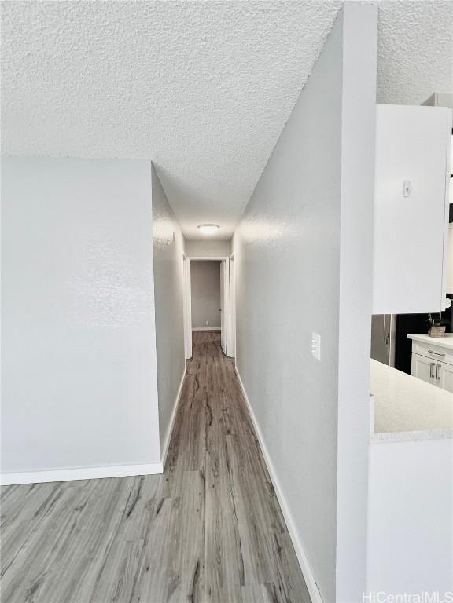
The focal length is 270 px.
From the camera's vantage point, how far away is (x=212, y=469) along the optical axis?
212cm

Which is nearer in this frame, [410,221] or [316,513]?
[410,221]

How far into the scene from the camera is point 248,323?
3.15 m

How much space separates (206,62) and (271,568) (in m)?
2.39

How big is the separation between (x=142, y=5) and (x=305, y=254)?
3.58 feet

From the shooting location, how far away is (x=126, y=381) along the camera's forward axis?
2.06m

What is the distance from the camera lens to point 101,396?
204 cm

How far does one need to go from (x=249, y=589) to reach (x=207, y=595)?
20cm

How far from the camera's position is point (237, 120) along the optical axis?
1.56 m

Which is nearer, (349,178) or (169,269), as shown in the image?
(349,178)

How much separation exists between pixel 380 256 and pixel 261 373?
64.9 inches

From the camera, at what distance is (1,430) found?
1985mm

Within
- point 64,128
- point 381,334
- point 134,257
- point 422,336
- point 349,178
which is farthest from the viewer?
point 381,334

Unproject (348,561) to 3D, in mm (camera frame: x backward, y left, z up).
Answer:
(-1012, -455, -976)

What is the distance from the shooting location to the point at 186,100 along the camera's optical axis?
1.38 meters

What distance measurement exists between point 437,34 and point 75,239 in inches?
87.2

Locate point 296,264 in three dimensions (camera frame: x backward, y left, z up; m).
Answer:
(-1.43, -0.37, 0.20)

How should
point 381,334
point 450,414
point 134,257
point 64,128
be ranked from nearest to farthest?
point 450,414 → point 64,128 → point 134,257 → point 381,334

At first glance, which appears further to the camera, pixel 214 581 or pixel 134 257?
pixel 134 257

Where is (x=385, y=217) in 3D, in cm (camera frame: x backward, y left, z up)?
(-98, -58, 30)

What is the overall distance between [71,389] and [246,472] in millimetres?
1463

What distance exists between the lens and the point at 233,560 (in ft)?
4.62

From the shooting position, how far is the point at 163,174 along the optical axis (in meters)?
2.31
